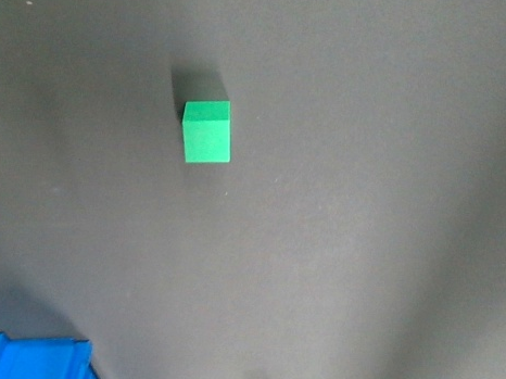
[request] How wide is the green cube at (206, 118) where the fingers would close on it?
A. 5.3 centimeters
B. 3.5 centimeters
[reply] B
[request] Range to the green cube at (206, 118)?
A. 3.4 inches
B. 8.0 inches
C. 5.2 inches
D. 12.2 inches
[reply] D
